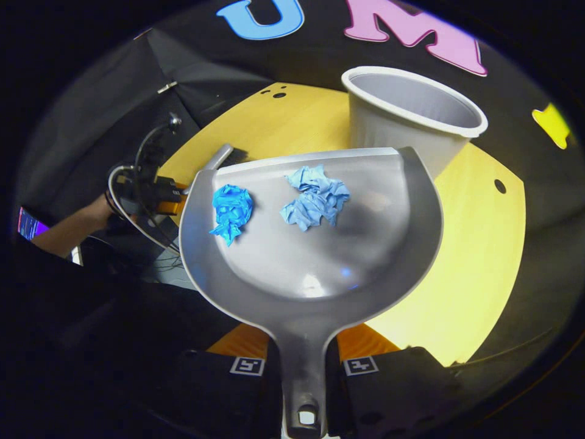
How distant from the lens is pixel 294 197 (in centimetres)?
15.8

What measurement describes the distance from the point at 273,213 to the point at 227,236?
0.044 meters

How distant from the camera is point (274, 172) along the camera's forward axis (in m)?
0.168

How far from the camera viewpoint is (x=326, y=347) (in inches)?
2.83

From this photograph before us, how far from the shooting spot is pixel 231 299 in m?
0.111

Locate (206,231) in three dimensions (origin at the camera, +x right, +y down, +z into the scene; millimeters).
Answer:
(-72, 11, 154)

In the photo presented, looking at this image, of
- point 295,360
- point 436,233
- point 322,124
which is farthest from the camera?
point 322,124

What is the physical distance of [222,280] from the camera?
0.415ft

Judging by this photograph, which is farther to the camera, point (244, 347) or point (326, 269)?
point (326, 269)

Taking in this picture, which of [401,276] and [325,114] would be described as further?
[325,114]

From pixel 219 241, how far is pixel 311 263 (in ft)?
0.263

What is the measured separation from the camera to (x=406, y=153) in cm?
13.3

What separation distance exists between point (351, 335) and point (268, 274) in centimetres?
7.9

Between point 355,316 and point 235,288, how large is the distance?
0.274 feet

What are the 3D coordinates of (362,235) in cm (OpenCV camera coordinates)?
(5.1, 1.3, 13.5)

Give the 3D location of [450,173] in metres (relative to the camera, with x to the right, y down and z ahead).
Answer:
(0.287, -0.099, 0.262)

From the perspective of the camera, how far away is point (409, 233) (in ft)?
0.392

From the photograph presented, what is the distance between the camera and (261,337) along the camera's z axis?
83 millimetres

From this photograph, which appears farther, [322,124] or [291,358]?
[322,124]

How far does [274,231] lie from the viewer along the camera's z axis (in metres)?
0.152

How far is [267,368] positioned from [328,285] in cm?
8.1

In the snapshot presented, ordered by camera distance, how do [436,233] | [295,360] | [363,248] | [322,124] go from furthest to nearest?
1. [322,124]
2. [363,248]
3. [436,233]
4. [295,360]
